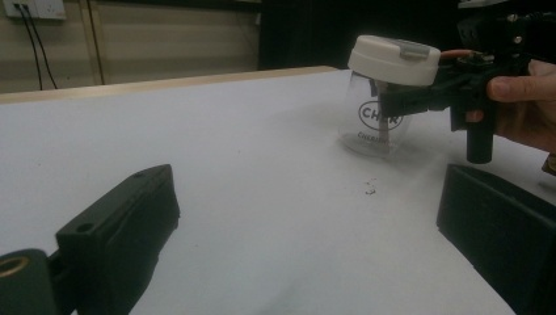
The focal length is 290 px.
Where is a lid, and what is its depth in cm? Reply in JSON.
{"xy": [396, 62], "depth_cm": 25.1}
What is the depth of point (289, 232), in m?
0.201
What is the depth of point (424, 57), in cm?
24.7
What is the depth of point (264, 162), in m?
0.275
